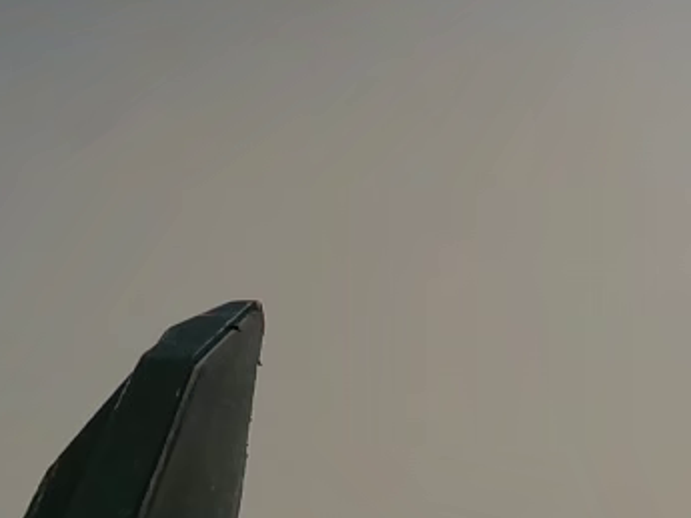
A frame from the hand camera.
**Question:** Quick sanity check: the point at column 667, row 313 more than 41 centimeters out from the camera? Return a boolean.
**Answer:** False

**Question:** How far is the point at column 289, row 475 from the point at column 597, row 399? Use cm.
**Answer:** 10.2 centimeters.

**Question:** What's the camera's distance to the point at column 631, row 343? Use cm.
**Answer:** 27.4 centimeters.

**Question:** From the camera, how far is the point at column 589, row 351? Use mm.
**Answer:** 274 millimeters.

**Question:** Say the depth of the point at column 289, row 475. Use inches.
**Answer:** 9.7 inches.

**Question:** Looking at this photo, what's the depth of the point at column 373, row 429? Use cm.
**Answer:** 25.9 centimeters.

